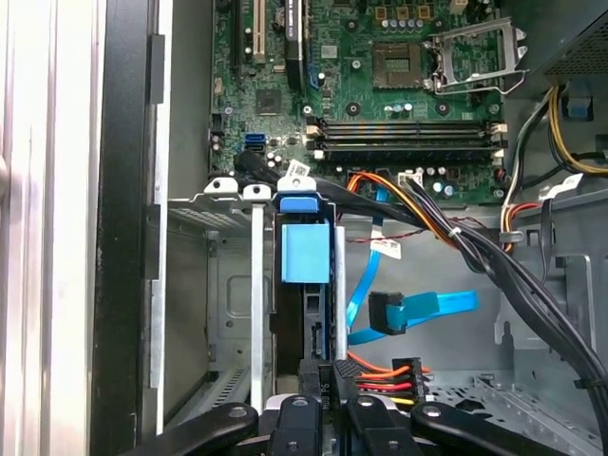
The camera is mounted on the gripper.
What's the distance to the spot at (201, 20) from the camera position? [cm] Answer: I'd estimate 29.2 centimetres.
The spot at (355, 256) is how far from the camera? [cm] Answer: That's 32.0 centimetres.
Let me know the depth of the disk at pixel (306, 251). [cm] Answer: Its depth is about 16.7 centimetres.
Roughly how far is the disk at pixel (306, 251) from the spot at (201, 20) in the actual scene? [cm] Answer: About 22.8 centimetres.
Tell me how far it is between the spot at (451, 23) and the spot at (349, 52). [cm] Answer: I get 9.2 centimetres.
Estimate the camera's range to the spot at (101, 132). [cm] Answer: I'd estimate 15.7 centimetres.
